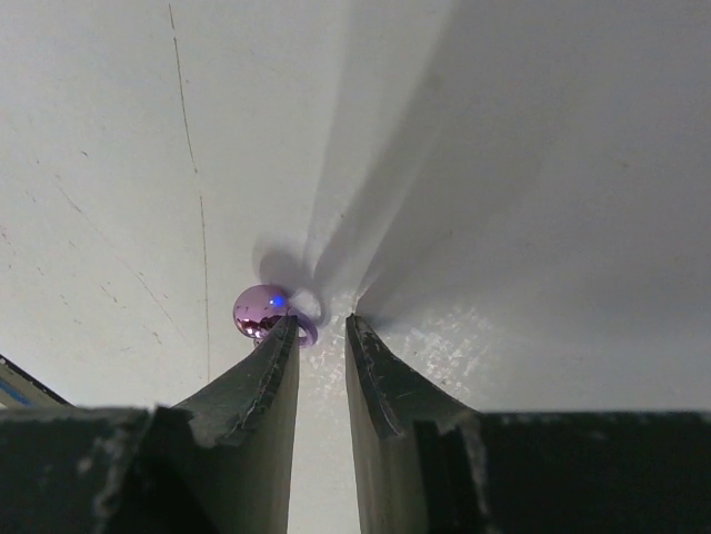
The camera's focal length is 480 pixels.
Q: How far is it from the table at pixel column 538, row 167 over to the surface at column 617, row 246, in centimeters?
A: 2.3 centimeters
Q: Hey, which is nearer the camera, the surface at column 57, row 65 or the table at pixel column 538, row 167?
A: the table at pixel column 538, row 167
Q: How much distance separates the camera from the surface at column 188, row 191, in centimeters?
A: 14.7 centimeters
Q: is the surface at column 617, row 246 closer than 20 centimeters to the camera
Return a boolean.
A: true
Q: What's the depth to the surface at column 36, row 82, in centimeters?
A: 14.9 centimeters
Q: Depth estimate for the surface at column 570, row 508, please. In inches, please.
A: 1.2 inches
